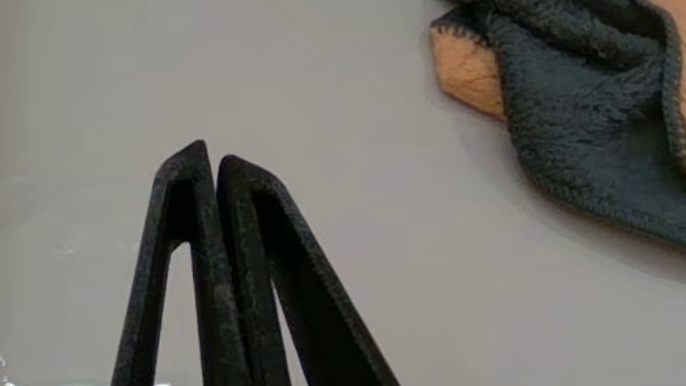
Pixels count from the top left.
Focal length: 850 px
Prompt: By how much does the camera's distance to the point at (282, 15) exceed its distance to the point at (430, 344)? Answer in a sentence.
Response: The depth gap between the point at (430, 344) and the farther point at (282, 15) is 2.3 inches.

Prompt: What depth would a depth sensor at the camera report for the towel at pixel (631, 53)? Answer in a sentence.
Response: The depth of the towel at pixel (631, 53) is 11.7 inches.

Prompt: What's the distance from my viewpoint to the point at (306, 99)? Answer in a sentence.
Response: Measured from the camera, the point at (306, 99) is 11.6 inches away.

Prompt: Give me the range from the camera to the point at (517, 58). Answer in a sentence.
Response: The point at (517, 58) lies at roughly 11.9 inches from the camera.

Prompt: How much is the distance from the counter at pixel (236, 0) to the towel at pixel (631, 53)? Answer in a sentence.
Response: From the counter at pixel (236, 0) to the towel at pixel (631, 53) it is 5.3 inches.

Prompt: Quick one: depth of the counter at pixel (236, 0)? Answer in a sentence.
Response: The range from the camera to the counter at pixel (236, 0) is 12.3 inches.

